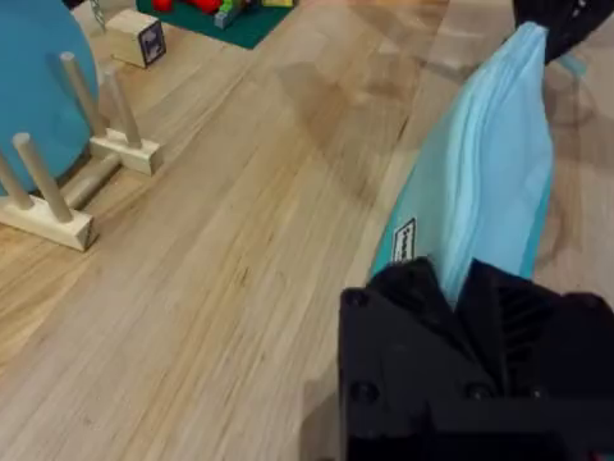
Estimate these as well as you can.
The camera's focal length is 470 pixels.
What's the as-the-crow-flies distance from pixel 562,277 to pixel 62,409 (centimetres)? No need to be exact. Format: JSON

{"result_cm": 28}

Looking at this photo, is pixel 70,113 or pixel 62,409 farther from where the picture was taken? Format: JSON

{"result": "pixel 70,113"}

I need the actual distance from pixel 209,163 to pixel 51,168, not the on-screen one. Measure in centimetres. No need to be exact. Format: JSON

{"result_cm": 9}

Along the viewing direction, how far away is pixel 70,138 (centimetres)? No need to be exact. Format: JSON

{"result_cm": 29}

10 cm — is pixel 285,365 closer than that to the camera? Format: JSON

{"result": false}

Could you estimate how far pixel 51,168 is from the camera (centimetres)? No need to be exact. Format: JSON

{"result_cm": 29}

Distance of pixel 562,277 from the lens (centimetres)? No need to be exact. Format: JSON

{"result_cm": 28}

